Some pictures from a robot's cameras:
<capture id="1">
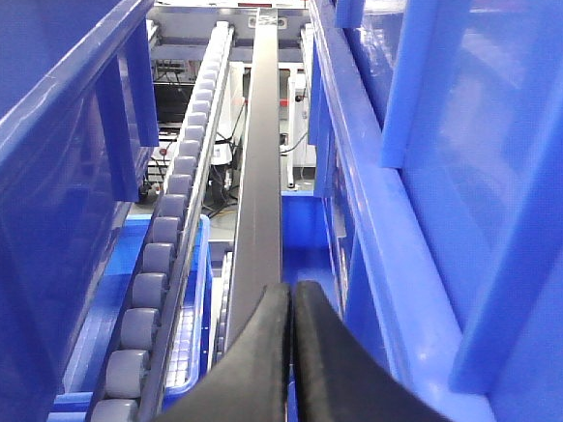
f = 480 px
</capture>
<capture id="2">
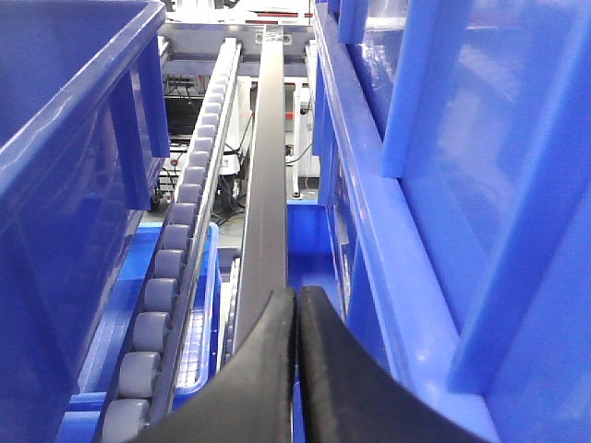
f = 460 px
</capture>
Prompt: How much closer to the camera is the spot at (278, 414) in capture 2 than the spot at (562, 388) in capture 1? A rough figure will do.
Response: 5 cm.

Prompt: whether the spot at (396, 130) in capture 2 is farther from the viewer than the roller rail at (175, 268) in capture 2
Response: No.

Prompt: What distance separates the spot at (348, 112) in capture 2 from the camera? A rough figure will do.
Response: 27 cm.

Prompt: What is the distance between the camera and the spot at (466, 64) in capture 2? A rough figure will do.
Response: 14 cm.

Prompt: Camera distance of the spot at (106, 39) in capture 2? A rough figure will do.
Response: 46 cm.

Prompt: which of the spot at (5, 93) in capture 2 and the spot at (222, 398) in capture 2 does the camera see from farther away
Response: The spot at (5, 93) in capture 2.

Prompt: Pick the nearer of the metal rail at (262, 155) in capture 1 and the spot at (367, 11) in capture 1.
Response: The spot at (367, 11) in capture 1.

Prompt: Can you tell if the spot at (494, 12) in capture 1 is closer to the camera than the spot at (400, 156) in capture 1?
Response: Yes.

